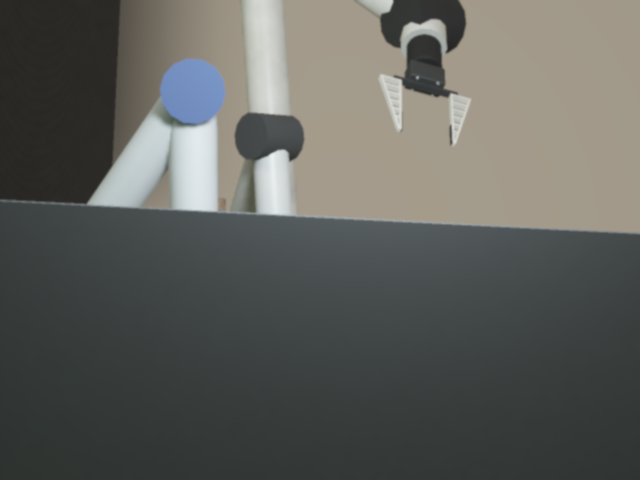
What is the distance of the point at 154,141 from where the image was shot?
1703 millimetres

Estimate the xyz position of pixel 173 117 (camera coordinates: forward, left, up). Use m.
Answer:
(1.690, 0.193, 0.162)

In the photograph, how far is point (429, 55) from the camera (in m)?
2.022

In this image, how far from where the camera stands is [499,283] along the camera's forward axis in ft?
3.780

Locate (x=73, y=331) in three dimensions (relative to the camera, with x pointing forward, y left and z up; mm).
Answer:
(1096, 211, -78)

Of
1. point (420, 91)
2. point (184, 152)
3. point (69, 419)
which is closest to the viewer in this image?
point (69, 419)

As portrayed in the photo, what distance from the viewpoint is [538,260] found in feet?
3.793

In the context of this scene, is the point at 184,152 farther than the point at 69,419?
Yes

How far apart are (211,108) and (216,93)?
21 millimetres

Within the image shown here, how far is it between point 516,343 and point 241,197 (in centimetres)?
86.3

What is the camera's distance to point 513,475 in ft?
3.833

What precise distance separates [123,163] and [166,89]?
129mm

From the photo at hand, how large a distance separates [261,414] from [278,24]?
1185mm

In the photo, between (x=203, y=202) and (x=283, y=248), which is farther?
(x=203, y=202)

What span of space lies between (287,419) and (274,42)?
1162mm

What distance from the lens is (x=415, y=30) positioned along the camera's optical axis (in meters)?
2.059

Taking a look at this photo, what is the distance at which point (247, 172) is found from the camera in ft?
6.265

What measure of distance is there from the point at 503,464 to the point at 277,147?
791 millimetres

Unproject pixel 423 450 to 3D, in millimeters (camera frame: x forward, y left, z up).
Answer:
(1153, -93, -190)

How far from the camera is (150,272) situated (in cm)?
110.2

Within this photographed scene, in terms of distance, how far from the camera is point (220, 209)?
1823mm

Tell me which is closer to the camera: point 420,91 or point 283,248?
point 283,248

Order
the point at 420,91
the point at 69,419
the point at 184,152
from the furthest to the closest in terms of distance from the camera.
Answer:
the point at 420,91 > the point at 184,152 > the point at 69,419
